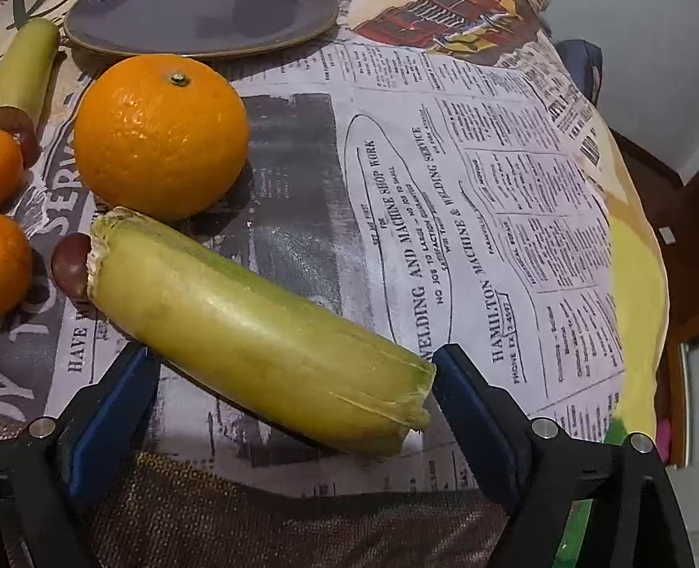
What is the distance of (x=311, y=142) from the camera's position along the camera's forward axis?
0.167m

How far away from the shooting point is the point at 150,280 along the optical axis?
92 millimetres

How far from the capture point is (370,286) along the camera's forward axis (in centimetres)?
13.9

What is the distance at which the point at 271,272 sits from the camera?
13.3cm

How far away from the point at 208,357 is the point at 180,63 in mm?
99

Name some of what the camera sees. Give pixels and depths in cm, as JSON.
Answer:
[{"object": "newspaper-print cloth", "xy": [488, 211], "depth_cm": 17.1}, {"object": "plate", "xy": [203, 7], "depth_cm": 20.6}]

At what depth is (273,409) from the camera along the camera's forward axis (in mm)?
96

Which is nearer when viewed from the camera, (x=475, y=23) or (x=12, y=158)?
(x=12, y=158)

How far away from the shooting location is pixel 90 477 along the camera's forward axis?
58mm

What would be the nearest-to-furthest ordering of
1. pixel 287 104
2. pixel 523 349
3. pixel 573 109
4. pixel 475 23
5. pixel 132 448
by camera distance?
pixel 132 448
pixel 523 349
pixel 287 104
pixel 573 109
pixel 475 23

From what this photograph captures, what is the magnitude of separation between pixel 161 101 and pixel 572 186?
0.225 m

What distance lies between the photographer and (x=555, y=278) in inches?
6.33

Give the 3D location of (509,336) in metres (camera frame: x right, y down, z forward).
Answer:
(0.063, 0.021, 0.140)

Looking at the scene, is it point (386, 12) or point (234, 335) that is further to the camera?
point (386, 12)

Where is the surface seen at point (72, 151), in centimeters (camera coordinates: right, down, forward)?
(-12.0, -5.7, 12.9)

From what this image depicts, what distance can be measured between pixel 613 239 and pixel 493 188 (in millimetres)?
94

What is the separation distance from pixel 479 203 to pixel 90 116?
165 millimetres

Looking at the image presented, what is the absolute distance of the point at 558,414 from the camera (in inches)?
5.15
